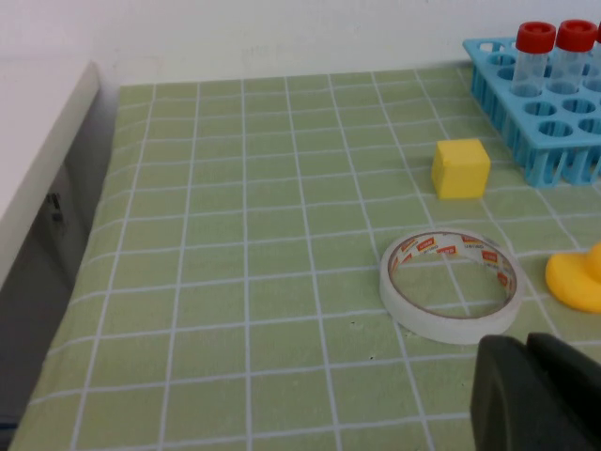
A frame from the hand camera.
> closer one? the surface at (x=234, y=44) / the surface at (x=311, y=266)
the surface at (x=311, y=266)
> Would you say the surface at (x=341, y=324) lies more than 28 inches from where the camera is? Yes or no?
no
> Depth reading at the surface at (x=580, y=66)? Round it.
~19 inches
> camera to the surface at (x=362, y=116) distance pls
Round it.
~23 inches
> Depth to the surface at (x=102, y=100), please. Round it.
~26 inches
> what depth is the surface at (x=407, y=194) at
Round it.
~19 inches
